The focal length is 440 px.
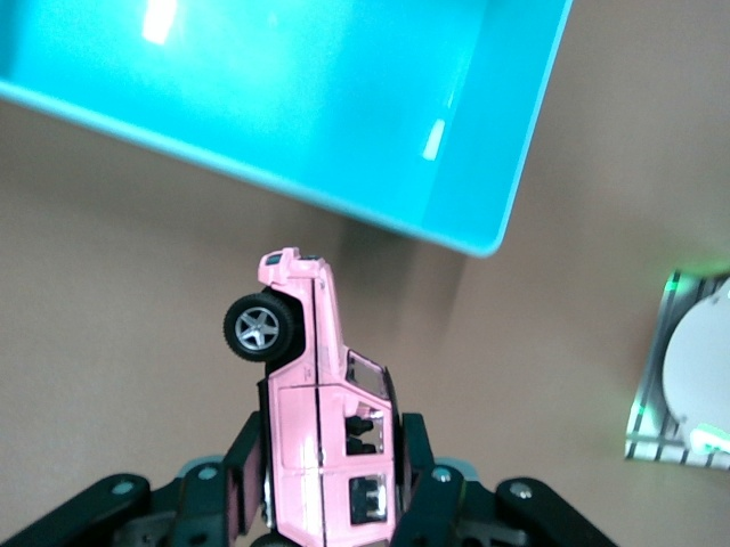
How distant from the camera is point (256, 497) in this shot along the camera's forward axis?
136 millimetres

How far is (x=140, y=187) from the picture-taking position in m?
0.292

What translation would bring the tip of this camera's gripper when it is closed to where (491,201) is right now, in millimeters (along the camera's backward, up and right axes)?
(-105, 105, 86)

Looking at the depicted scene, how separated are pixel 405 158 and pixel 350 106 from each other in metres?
0.057

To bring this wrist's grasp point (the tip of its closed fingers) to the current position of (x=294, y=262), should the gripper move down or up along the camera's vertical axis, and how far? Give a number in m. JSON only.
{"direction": "up", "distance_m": 0.064}

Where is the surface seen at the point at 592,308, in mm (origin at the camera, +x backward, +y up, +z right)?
(-417, -31, 214)

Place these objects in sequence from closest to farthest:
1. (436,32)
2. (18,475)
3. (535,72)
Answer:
(535,72)
(18,475)
(436,32)

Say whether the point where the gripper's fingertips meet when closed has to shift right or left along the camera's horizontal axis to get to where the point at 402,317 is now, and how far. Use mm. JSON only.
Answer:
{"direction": "right", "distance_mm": 39}

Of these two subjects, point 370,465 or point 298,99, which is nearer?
point 370,465

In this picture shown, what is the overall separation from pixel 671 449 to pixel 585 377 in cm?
15.4

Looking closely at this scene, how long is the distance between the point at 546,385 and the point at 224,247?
1.020 ft

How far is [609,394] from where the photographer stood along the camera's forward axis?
435mm

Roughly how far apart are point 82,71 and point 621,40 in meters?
0.435

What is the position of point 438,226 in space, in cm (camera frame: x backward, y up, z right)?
(-32.4, 3.6, 5.2)

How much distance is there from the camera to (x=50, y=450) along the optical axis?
0.955 feet

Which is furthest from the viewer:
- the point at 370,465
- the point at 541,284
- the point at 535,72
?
the point at 541,284

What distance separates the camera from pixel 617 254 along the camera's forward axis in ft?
1.378

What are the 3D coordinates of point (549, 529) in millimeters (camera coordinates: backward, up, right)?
(-94, -55, 39)

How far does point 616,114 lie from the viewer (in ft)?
1.324

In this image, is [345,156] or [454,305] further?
[454,305]

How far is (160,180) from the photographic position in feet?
0.970

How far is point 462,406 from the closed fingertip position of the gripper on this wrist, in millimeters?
245

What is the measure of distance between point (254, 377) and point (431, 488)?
9.47 inches

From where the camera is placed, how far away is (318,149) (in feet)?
1.063

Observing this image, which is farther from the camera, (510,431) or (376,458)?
(510,431)

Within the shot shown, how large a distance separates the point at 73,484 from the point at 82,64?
277mm

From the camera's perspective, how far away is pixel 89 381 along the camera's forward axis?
0.965 feet
